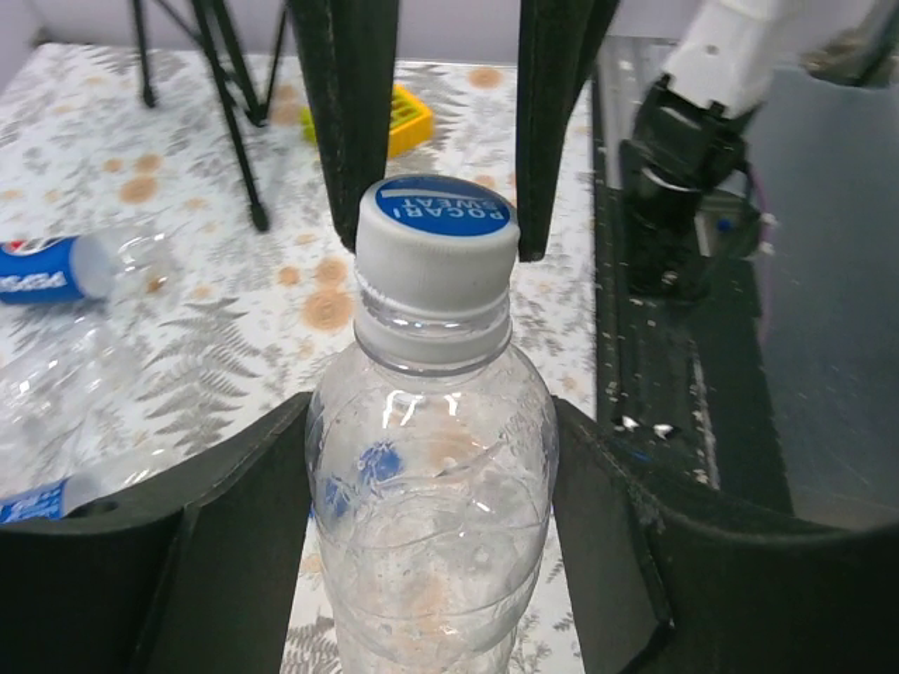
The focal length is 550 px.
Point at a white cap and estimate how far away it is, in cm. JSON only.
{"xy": [436, 238], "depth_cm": 8.9}
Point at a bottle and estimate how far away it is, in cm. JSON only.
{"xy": [431, 435], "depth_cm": 10.9}
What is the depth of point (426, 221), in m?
0.09
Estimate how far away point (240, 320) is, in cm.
48.9
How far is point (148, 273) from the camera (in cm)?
48.6
